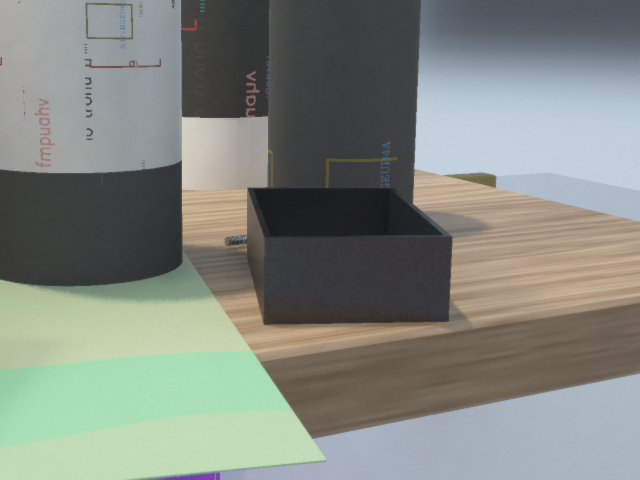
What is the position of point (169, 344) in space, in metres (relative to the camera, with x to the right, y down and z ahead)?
(-0.044, 0.030, 0.303)

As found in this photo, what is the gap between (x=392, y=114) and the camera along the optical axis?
1.479ft

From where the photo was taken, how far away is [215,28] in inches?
21.96

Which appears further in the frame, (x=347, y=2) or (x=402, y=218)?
(x=347, y=2)

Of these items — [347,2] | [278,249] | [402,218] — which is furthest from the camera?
[347,2]

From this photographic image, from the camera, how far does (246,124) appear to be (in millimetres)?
575

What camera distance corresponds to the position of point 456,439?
7.719 ft

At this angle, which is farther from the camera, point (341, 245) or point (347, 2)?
point (347, 2)

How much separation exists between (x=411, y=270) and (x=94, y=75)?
126 millimetres

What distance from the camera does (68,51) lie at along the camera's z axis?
1.144ft

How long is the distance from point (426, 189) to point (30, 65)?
29.3 centimetres

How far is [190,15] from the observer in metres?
0.556

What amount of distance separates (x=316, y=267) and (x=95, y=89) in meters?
0.100

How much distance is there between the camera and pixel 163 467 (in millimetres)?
220

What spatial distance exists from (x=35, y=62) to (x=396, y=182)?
17.3cm

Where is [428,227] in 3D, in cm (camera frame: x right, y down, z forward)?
(3.6, -0.4, 35.1)

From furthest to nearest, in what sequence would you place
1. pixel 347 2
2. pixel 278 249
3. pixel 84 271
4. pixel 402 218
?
pixel 347 2, pixel 402 218, pixel 84 271, pixel 278 249

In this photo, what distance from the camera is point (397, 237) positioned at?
325mm

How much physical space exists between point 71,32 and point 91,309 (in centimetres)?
9.3

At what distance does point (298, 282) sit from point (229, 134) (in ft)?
0.857

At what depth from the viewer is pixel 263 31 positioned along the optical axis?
57.1cm

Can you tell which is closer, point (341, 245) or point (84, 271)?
point (341, 245)

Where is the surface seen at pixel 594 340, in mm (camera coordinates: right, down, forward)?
(95, 35, 360)
